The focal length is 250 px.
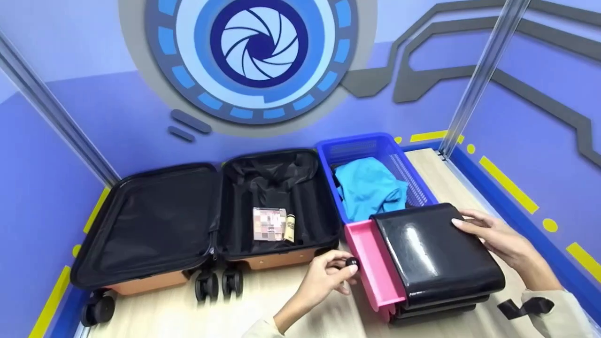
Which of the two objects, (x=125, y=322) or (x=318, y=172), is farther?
(x=318, y=172)

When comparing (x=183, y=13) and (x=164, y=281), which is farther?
(x=164, y=281)

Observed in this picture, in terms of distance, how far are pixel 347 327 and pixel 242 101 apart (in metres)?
0.639

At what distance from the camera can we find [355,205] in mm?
707

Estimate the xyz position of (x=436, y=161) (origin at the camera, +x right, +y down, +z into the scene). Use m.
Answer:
(0.514, -0.013, 0.920)

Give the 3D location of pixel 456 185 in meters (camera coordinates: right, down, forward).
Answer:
(0.530, 0.072, 0.827)

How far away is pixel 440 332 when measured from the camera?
546mm

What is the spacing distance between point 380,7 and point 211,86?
1.566 feet

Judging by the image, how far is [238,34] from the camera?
60.1 cm

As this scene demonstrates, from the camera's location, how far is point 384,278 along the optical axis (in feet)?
1.677

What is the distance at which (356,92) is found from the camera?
77.1cm

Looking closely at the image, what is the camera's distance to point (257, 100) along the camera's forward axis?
2.411 feet

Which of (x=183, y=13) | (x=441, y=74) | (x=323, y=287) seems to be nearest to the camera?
(x=323, y=287)

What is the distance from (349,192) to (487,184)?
1.646 ft

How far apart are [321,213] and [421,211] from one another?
0.277m

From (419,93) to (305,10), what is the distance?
45.5 cm

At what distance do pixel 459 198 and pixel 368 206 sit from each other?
0.332 metres

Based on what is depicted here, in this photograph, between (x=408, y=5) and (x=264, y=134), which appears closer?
(x=408, y=5)

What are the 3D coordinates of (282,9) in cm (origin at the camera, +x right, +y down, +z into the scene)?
(-3.4, -36.0, 57.5)

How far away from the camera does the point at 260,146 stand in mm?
855

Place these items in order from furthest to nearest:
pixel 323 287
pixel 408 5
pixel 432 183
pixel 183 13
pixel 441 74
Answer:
pixel 432 183, pixel 441 74, pixel 408 5, pixel 183 13, pixel 323 287

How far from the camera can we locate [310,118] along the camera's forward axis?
2.679ft

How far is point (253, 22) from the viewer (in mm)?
588
